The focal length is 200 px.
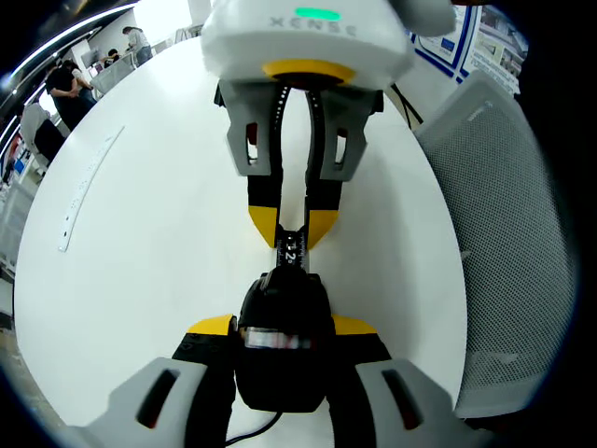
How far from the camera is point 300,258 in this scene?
6.13 inches

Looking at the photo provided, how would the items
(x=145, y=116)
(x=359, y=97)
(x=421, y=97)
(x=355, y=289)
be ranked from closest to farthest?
(x=359, y=97) < (x=355, y=289) < (x=145, y=116) < (x=421, y=97)

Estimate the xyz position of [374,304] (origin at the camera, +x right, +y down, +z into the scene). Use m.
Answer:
(0.072, 0.066, 0.147)

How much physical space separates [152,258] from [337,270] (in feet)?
0.582

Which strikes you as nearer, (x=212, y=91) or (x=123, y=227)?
(x=123, y=227)

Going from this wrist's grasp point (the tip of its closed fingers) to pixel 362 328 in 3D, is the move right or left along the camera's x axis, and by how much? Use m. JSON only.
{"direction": "right", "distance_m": 0.033}

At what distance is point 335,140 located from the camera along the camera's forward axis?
106 mm

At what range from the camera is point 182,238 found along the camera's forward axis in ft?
0.556

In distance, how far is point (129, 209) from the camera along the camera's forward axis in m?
0.183

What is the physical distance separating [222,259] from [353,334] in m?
0.123

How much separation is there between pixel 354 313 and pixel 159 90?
621 mm

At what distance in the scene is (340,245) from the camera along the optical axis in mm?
170

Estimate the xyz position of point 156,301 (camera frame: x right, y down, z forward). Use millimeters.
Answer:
(-125, 69, 143)

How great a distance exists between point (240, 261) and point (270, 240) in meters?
0.035

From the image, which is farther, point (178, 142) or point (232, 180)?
point (178, 142)

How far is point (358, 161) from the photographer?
113mm

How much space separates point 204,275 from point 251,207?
0.077 metres

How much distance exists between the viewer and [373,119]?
0.835 ft

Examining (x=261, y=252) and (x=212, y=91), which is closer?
(x=261, y=252)

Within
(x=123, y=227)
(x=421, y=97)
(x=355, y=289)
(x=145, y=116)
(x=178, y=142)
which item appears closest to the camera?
(x=355, y=289)

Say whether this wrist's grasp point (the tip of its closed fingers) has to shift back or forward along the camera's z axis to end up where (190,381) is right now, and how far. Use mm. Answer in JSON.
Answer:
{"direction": "back", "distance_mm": 71}

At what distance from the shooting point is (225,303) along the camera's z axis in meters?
0.146

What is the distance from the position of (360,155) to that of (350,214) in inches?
3.15

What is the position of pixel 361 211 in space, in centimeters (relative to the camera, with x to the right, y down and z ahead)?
(7.0, -1.5, 18.4)

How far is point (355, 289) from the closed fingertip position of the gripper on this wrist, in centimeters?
6.4

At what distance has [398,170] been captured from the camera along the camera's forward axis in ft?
0.690

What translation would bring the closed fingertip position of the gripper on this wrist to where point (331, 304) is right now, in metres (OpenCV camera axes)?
(0.030, 0.005, 0.033)
